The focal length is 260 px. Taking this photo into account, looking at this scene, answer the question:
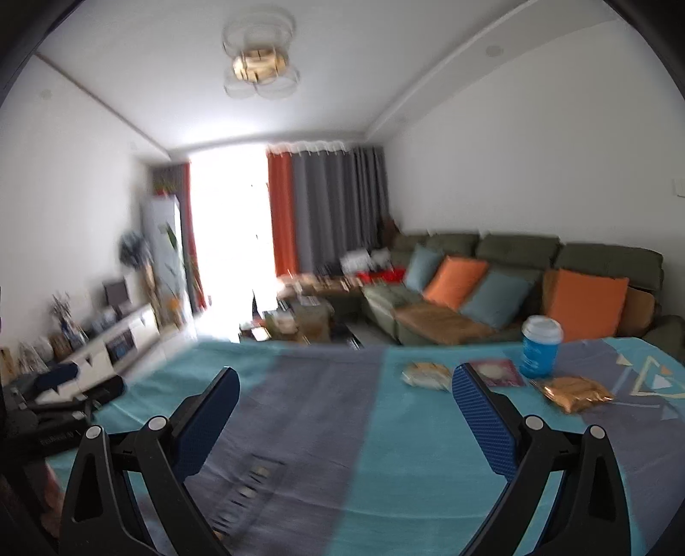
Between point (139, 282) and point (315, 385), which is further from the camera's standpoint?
point (139, 282)

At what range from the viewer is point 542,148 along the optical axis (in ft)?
4.01

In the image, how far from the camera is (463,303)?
5.521ft

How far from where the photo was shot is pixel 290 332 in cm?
111.1

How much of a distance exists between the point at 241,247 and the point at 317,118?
7.142 ft

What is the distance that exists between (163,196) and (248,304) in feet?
6.88

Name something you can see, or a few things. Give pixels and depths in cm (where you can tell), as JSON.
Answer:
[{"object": "pale wrapper", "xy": [426, 374], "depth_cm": 33.3}, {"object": "pink packet", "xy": [497, 371], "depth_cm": 32.3}, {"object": "sofa", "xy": [514, 269], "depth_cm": 147.6}, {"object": "gold wrapper", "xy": [572, 391]}, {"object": "blue cup", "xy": [540, 347], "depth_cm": 28.1}]

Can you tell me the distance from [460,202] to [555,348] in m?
2.38

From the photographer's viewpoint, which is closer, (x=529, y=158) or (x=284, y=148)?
(x=529, y=158)

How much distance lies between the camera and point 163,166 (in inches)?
115.84

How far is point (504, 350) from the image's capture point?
1.231 feet

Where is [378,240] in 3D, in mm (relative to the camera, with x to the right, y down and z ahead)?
(488, -834, 3845)

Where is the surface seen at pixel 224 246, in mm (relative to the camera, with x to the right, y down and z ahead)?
(-1841, -765, 3679)

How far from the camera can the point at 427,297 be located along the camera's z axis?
78.55 inches

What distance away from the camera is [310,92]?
2008 millimetres

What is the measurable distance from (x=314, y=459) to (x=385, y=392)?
13.3cm

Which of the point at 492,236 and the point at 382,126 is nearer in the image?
the point at 492,236

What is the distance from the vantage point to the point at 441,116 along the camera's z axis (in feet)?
7.28
